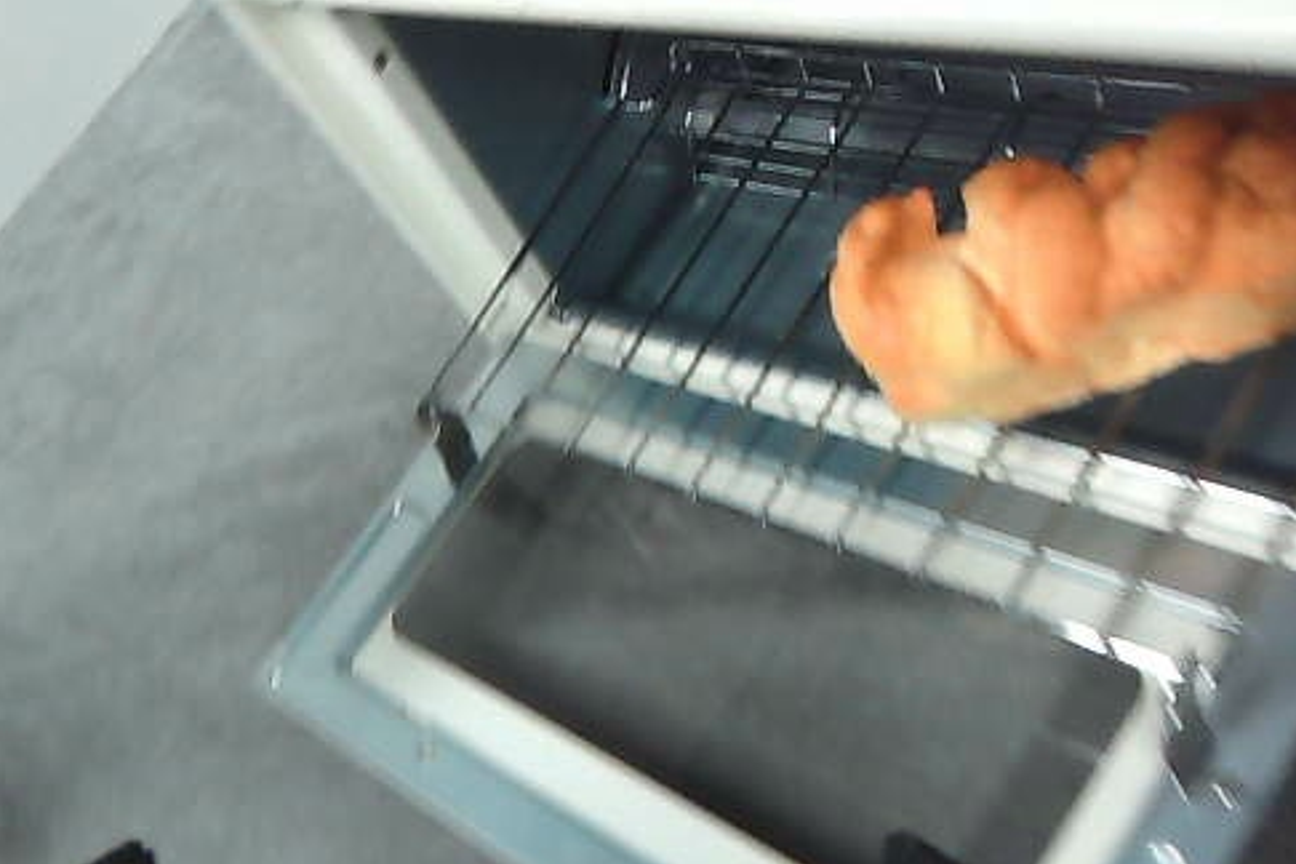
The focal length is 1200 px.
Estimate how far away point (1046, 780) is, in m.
0.330
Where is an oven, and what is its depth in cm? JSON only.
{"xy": [689, 625], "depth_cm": 40.5}
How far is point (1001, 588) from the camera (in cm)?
33.1
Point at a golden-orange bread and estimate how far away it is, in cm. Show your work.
Position in the image: (1198, 238)
Opposite edges: (1074, 174), (1132, 385)
Size in pixels = √((1132 - 1074)² + (385 - 174)²) = 219 px
Actual size ≈ 4.9 cm
Distance = focal length · actual size / size in pixels = 1200 · 4.9 / 219 = 26.8 cm
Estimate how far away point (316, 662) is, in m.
0.424
